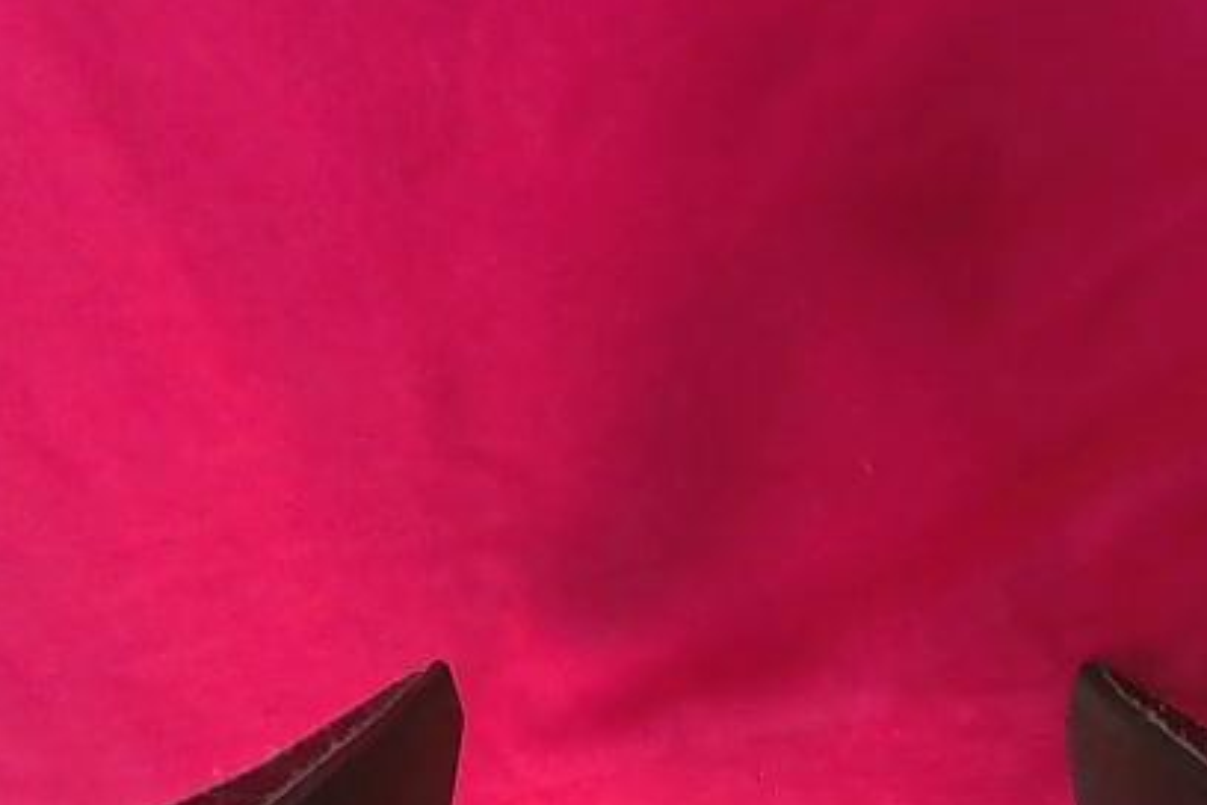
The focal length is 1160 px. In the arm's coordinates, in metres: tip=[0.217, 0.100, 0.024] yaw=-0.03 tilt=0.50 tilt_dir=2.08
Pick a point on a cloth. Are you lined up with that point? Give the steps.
Cloth: at (744, 291)
Going straight down, the gripper lands at: (786, 650)
Offset right in the picture: about -0.005 m
Offset up in the picture: about 0.050 m
Picture right, in the arm's axes = (cos(yaw), sin(yaw)) = (cos(-0.03), sin(-0.03)) = (1.000, -0.030)
Picture up, in the arm's axes = (-sin(yaw), cos(yaw)) = (0.030, 1.000)
Move = offset right * picture right + offset up * picture up = -0.005 * (1.000, -0.030) + 0.050 * (0.030, 1.000) = (-0.004, 0.050) m
New position = tip + move = (0.217, 0.100) + (-0.004, 0.050) = (0.213, 0.150) m
Length of the move = sqrt((-0.004)^2 + 0.050^2) = 0.050 m
Lined up (within 0.02 m)? 0.050 >= 0.02, so no
